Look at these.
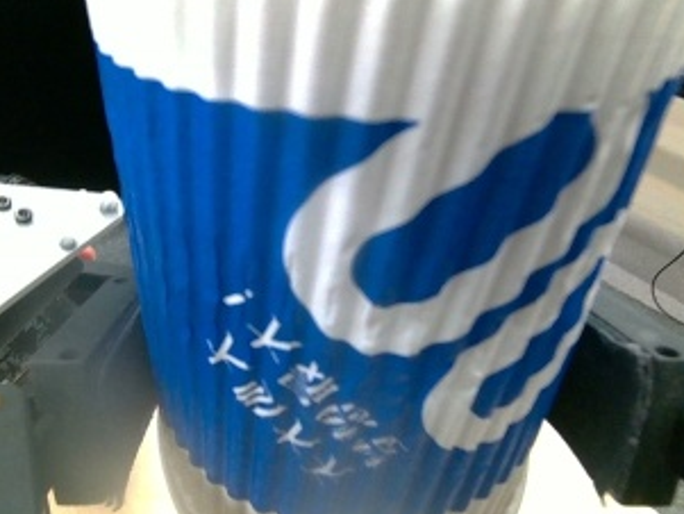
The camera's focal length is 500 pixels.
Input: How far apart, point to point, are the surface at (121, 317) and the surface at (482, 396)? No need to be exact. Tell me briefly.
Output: approx 5 cm
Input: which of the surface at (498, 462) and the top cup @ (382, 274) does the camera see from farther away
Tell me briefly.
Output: It would be the surface at (498, 462).
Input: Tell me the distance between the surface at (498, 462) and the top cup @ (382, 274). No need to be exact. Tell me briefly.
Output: Somewhere around 4 cm.
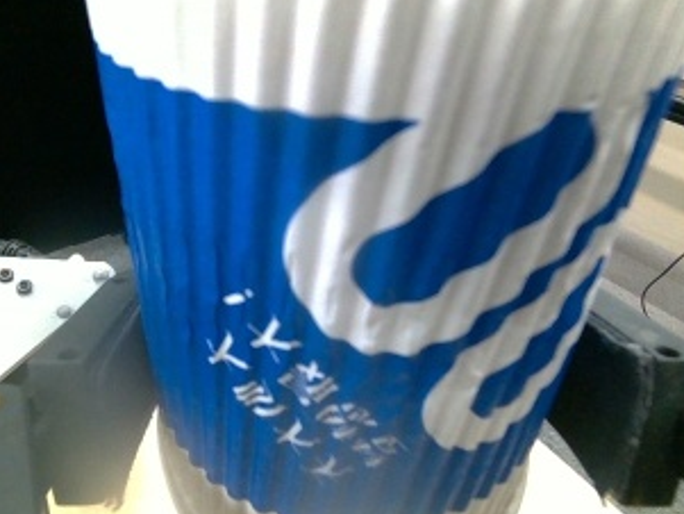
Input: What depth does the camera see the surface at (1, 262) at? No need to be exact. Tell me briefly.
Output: Close to 15 cm.
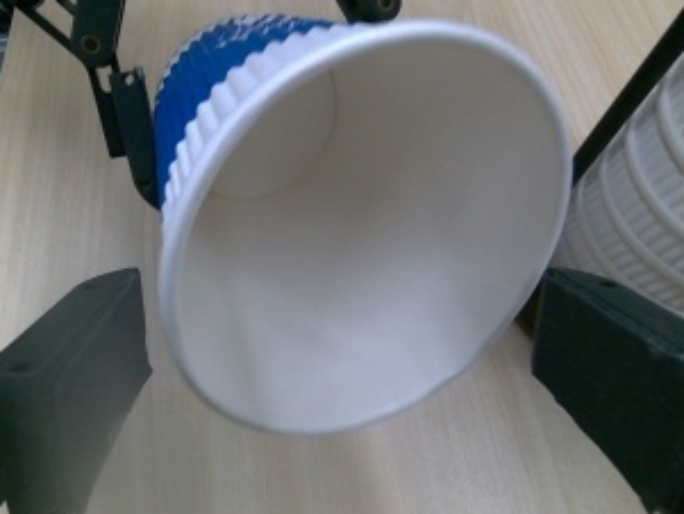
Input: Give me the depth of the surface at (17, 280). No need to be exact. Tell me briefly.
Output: The camera is 20 cm from the surface at (17, 280).
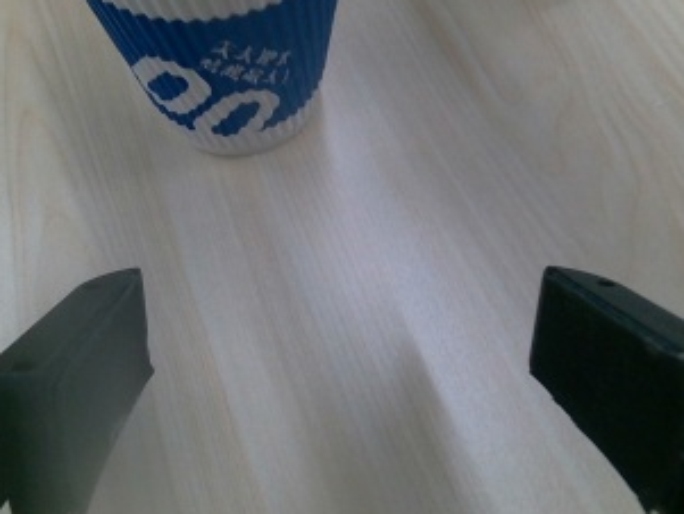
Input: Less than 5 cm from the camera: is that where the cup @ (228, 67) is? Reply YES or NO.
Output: NO
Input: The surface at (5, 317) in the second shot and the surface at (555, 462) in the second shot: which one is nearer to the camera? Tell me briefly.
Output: The surface at (5, 317) in the second shot is nearer the lens.
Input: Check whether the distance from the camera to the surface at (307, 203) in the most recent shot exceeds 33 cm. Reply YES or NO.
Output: NO
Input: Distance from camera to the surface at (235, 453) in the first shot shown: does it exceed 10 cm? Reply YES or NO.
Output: NO
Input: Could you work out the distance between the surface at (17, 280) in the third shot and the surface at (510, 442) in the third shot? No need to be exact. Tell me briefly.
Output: About 21 cm.
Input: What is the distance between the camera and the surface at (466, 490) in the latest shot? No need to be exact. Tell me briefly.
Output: About 14 cm from the camera.
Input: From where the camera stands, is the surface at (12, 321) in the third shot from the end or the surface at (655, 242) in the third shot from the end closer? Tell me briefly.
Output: The surface at (12, 321) in the third shot from the end, I think.
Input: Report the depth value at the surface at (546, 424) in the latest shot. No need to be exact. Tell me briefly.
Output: It's about 15 cm away.
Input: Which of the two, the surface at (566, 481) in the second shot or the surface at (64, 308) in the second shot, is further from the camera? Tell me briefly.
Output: The surface at (566, 481) in the second shot, it's more distant.
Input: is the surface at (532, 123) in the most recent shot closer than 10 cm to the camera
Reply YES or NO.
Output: NO
